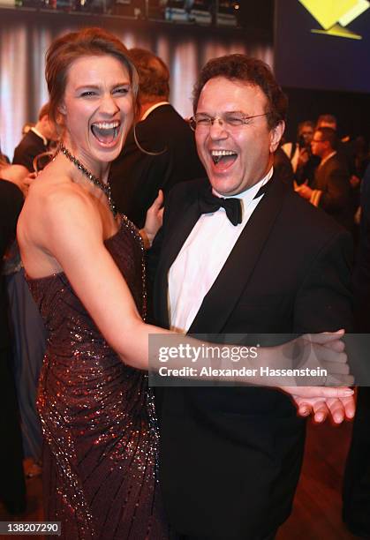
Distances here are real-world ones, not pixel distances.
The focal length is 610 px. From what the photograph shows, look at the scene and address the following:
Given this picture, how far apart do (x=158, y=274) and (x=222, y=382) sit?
0.41 metres

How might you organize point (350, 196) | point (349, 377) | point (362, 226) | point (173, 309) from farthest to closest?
point (350, 196) > point (362, 226) > point (173, 309) > point (349, 377)

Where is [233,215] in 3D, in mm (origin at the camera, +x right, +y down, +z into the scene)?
(122, -136, 1533)

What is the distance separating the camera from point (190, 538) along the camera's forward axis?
1.52 metres

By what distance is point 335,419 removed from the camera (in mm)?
1160

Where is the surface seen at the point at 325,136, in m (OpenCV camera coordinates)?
(1.04, -0.99, 4.54)

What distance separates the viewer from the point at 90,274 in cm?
128

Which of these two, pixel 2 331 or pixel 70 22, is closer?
pixel 2 331

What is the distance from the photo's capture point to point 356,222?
493 cm

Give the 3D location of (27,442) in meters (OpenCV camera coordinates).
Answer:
(-0.75, 0.82, 2.91)

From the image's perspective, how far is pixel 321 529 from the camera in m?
2.46

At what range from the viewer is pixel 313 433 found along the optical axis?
128 inches

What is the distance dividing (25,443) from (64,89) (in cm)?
198

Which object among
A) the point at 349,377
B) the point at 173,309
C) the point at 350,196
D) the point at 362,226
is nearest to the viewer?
the point at 349,377

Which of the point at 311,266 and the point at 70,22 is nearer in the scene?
the point at 311,266

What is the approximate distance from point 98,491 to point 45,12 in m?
4.08

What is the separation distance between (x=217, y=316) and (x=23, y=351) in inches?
63.9

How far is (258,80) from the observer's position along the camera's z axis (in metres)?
1.54

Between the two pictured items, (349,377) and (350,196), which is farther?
(350,196)

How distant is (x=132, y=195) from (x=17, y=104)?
267 cm

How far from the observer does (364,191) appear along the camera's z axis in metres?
2.19

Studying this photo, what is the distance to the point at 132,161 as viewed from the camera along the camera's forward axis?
2617 mm

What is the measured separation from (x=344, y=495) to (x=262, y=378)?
1513 mm
